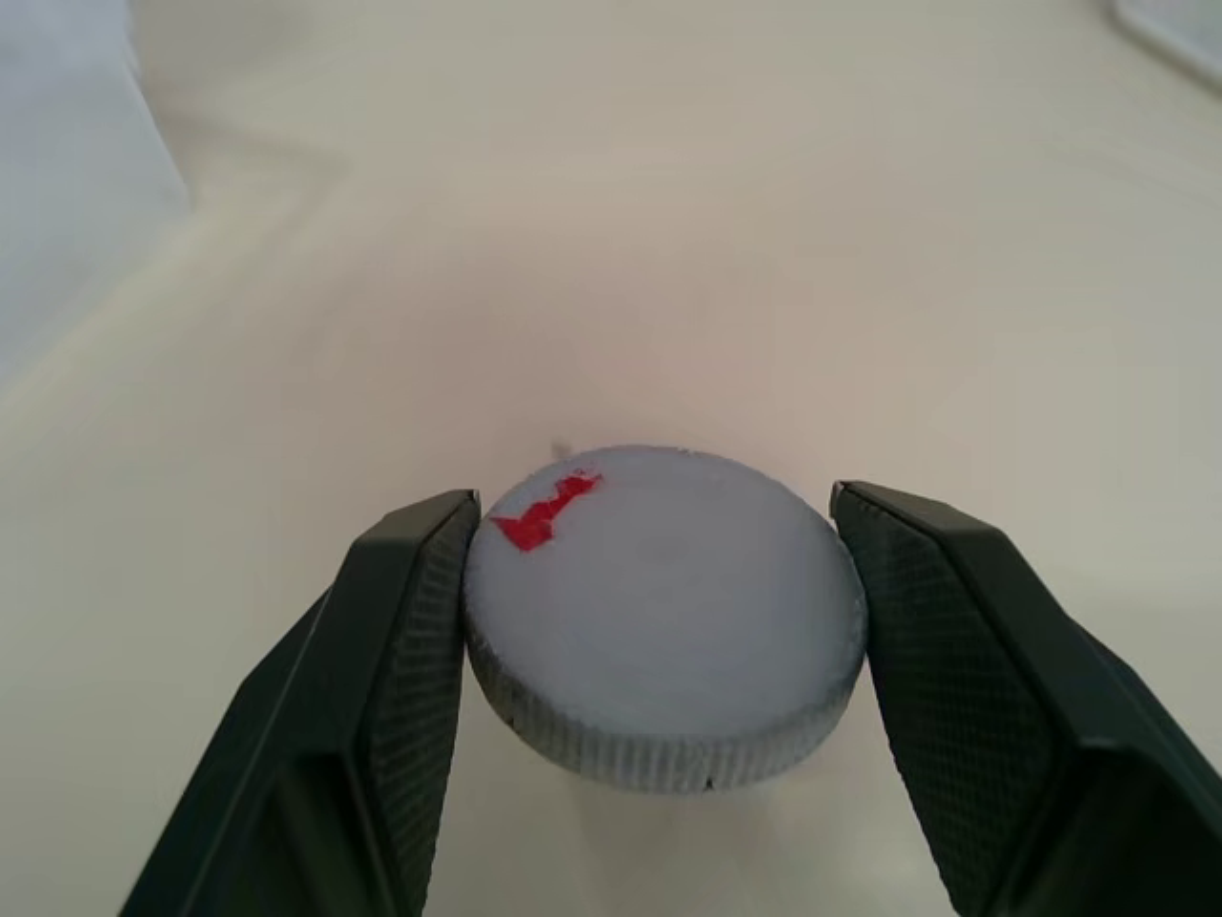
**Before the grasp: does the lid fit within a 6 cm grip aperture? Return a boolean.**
True

